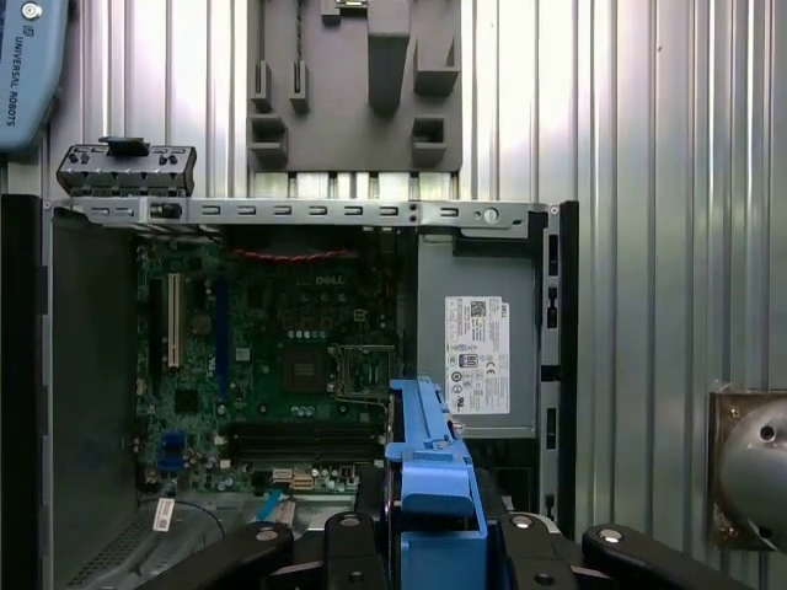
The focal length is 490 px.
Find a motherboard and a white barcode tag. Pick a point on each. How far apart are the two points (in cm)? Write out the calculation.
Motherboard: at (268, 355), depth ≈ 45.6 cm
White barcode tag: at (165, 509), depth ≈ 39.9 cm
Gap in the image plane ≈ 14.1 cm
Depth gap = 45.6 − 39.9 = 5.7 cm
Distance = √(gap in the image plane² + depth gap²) = √(14.1² + 5.7²) = 15.2 cm
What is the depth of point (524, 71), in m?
0.478
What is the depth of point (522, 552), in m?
0.098
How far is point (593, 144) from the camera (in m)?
0.480
